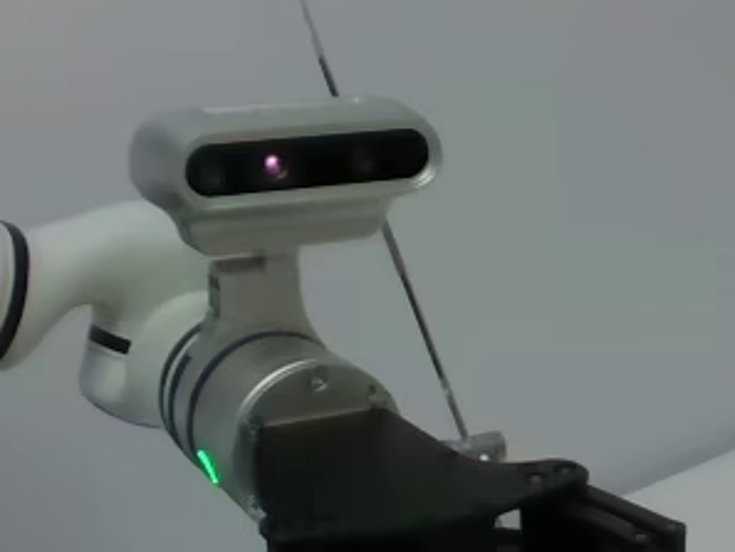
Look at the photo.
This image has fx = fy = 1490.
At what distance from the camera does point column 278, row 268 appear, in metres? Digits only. 0.506
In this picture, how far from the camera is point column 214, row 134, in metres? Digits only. 0.455
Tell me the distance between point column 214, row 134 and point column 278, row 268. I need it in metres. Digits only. 0.066
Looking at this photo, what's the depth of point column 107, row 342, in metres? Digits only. 0.577
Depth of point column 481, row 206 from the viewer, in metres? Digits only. 0.854
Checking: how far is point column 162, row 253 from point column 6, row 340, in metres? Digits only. 0.066
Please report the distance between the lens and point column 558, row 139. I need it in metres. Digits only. 0.856
